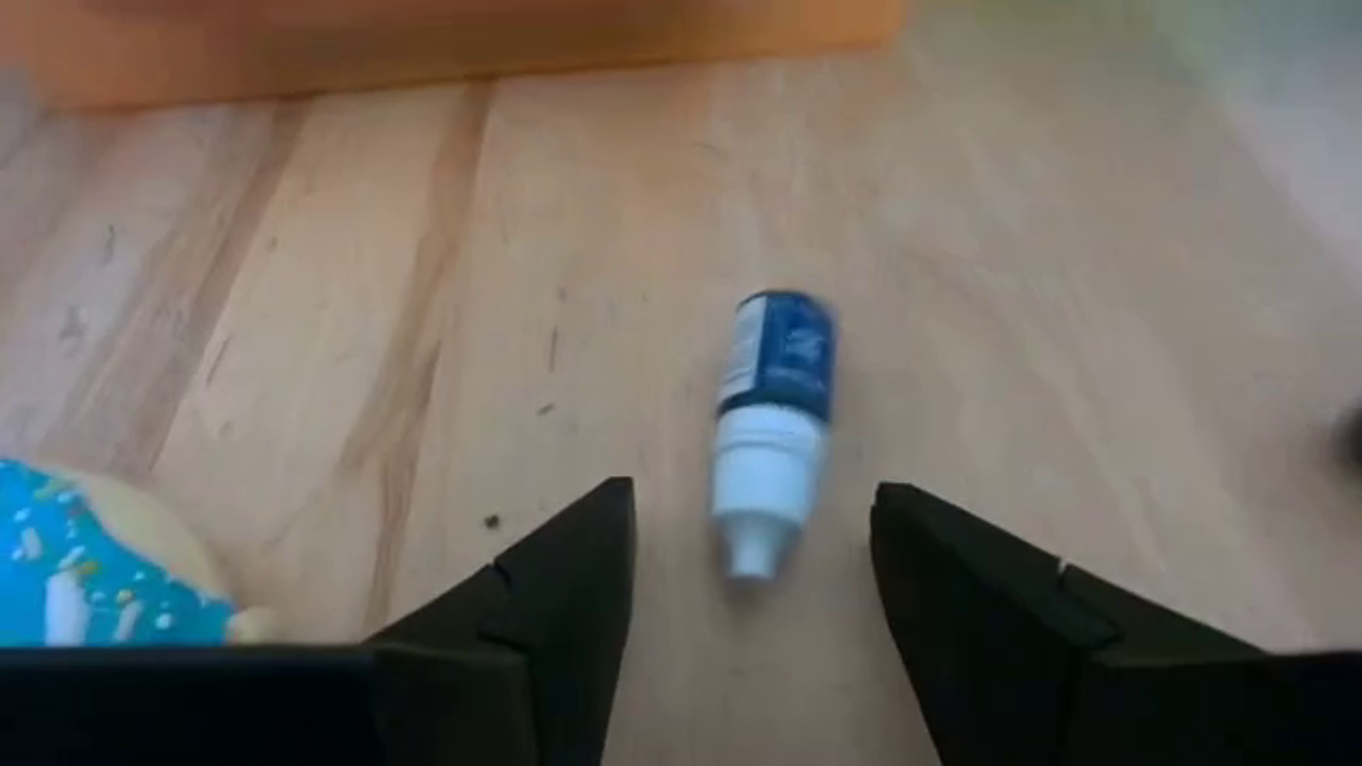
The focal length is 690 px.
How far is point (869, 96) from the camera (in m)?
0.177
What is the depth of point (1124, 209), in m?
0.153
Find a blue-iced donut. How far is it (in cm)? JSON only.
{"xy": [75, 564], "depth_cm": 8.0}
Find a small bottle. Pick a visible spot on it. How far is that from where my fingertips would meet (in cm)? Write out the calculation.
Where the fingertips would meet: at (750, 502), depth ~ 10.9 cm
Small bottle: at (765, 426), depth ~ 10.5 cm
Ahead = object depth - fingertip depth = 10.5 - 10.9 = -0.4 cm
Right of the fingertips ~ 0.2 cm
Down from the fingertips ~ -1.2 cm
Total distance = sqrt(ahead**2 + right**2 + down**2) = sqrt((-0.4)**2 + 0.2**2 + (-1.2)**2) = 1.3 cm
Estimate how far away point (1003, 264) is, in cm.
14.4
